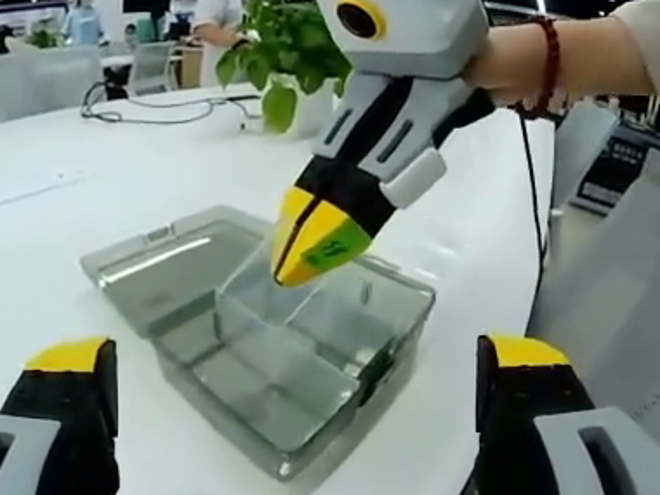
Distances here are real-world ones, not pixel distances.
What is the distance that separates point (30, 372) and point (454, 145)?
0.891 meters

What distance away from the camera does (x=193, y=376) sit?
0.573ft

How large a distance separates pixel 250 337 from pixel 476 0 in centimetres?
23.4

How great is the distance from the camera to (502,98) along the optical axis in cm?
19.4

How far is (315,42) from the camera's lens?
0.603 meters

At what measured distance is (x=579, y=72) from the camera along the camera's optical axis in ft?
0.577

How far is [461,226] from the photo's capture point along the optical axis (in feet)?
1.497

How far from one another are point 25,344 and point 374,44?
312mm

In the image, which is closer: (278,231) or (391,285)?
(278,231)

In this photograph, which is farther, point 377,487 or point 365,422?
point 365,422

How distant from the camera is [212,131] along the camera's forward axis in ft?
2.372

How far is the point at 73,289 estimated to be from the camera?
26.4 cm

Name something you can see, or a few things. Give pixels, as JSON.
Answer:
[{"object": "open clear plastic box", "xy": [280, 376]}]

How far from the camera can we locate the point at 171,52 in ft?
8.622

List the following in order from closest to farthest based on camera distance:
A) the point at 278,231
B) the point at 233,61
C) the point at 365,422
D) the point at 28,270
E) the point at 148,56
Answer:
1. the point at 278,231
2. the point at 365,422
3. the point at 28,270
4. the point at 233,61
5. the point at 148,56

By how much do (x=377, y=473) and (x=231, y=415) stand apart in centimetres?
9.2

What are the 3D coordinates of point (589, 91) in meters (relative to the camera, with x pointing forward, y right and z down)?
(0.187, 0.182, -0.094)

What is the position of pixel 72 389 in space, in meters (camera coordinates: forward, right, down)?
(0.064, -0.056, 0.036)
